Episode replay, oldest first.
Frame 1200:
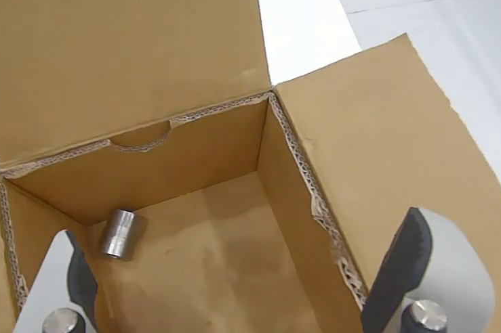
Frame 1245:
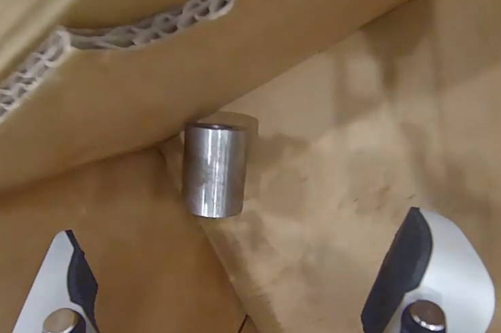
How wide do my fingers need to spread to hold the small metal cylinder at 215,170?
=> 3.9 cm
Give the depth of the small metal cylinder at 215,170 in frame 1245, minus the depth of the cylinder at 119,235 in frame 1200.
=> -16.1 cm
